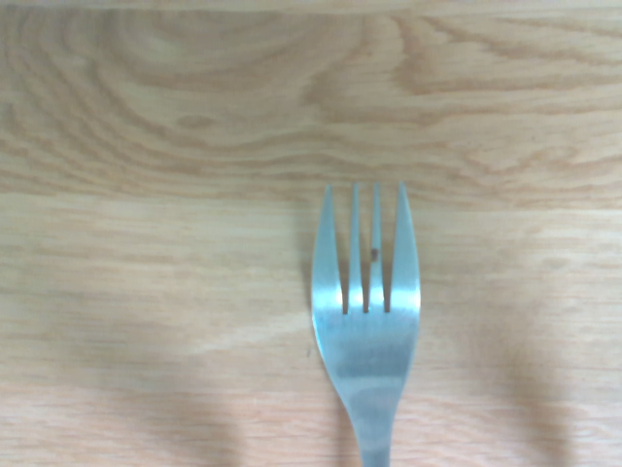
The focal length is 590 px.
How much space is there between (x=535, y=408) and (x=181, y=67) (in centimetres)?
13.9

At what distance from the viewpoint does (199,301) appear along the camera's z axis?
0.553 feet

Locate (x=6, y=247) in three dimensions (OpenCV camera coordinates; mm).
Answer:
(-87, 6, 170)

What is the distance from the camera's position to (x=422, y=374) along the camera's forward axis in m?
0.167

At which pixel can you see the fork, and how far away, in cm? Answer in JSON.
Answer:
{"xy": [367, 321], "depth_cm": 16.6}

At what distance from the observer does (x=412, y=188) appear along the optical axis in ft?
0.553

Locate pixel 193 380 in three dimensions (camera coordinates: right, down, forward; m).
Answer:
(-0.034, 0.043, 0.168)

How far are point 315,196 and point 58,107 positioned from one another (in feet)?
0.255

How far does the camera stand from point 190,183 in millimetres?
169

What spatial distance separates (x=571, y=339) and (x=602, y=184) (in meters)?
0.044

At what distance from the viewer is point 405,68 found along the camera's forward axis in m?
0.169

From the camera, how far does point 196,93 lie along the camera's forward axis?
0.558ft

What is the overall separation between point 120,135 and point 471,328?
11.4cm

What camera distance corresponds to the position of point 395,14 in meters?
0.170

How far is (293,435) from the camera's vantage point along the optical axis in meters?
0.167
